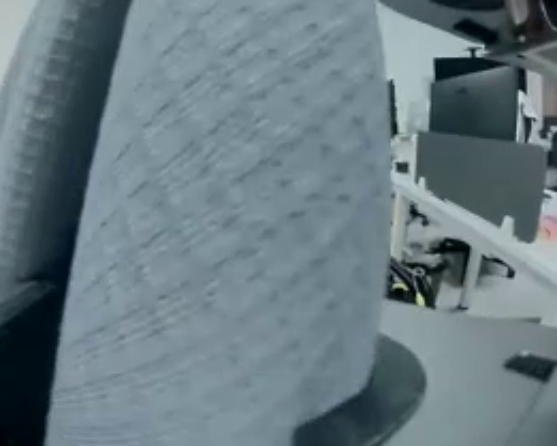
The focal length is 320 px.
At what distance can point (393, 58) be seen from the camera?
3.77 meters

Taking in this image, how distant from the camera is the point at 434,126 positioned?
155.1cm

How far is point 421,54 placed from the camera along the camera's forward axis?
3760 millimetres

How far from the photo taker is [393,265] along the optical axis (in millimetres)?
1631
